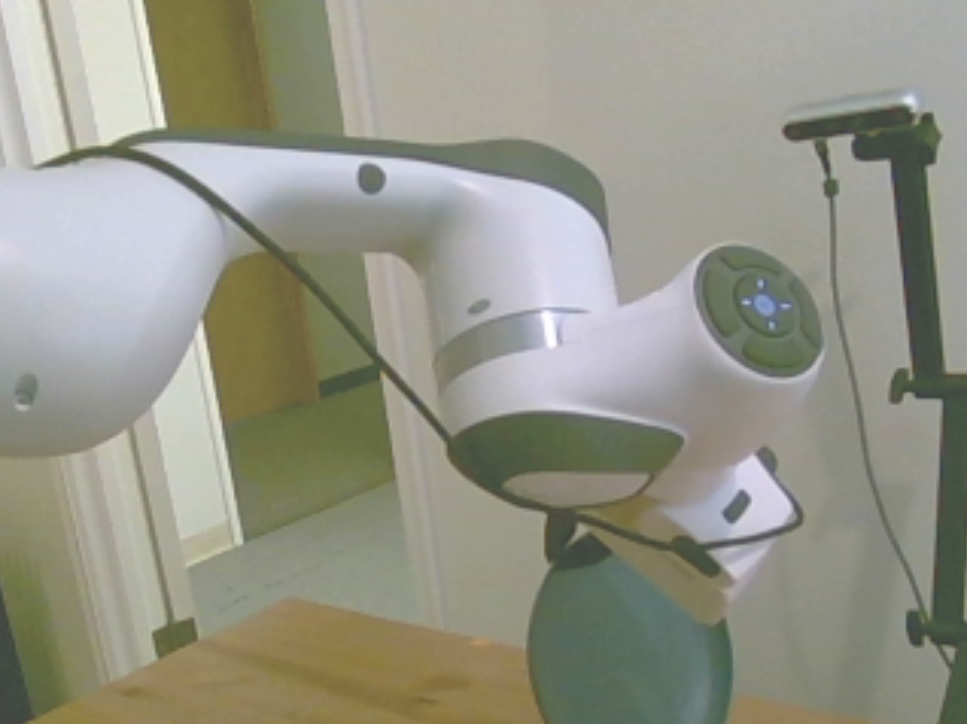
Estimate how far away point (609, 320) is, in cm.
53.1
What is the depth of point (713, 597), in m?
0.69
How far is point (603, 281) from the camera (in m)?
0.57
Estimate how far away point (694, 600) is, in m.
0.72
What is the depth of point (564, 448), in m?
0.53
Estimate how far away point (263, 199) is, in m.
0.50
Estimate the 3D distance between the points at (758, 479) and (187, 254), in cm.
35.2
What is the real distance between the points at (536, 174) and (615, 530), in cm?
24.3
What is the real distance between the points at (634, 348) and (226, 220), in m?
0.18
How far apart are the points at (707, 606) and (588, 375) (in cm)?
24.0
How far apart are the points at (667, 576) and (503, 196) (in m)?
0.27
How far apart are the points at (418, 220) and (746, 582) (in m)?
0.28
